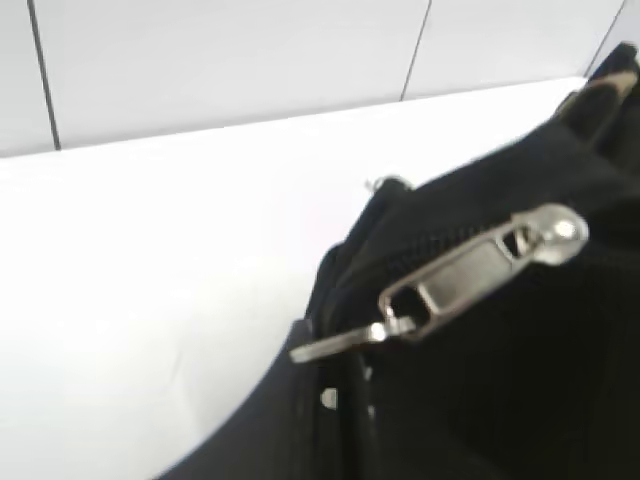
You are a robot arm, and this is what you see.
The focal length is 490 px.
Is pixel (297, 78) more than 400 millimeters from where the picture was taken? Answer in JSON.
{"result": true}
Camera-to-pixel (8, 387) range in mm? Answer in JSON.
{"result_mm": 254}
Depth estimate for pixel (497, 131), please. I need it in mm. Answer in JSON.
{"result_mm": 566}
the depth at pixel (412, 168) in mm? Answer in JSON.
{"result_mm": 481}
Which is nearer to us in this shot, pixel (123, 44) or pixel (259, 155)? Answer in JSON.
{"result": "pixel (123, 44)"}
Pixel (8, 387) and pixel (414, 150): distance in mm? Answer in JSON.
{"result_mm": 395}
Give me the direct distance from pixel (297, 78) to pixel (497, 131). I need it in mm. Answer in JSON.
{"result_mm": 239}
